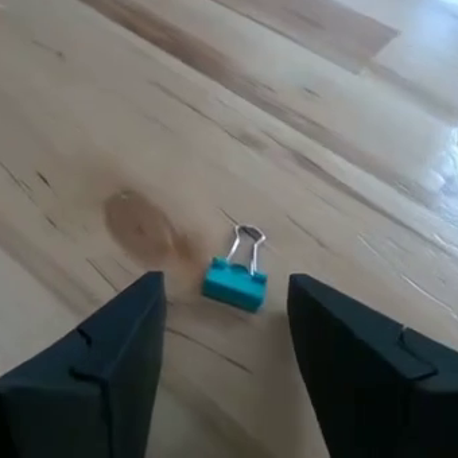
> fingertips to the small teal binder clip @ (235, 282), full move in tool frame pls
(in centimetres)
Measured from the fingertips in the gripper frame, the small teal binder clip @ (235, 282) lies 0.1 cm right, 0.1 cm up and 0.3 cm forward.
